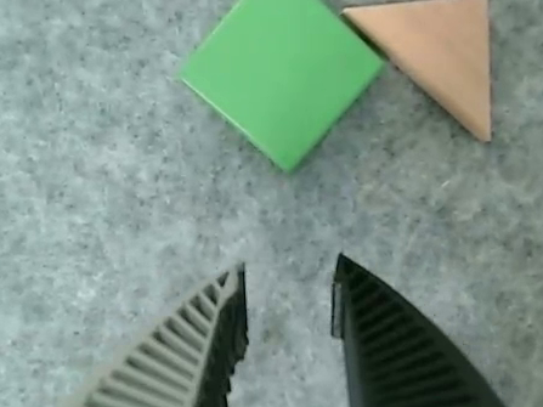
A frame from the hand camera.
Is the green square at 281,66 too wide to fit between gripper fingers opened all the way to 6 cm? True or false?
false
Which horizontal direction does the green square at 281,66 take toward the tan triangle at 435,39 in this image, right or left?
right
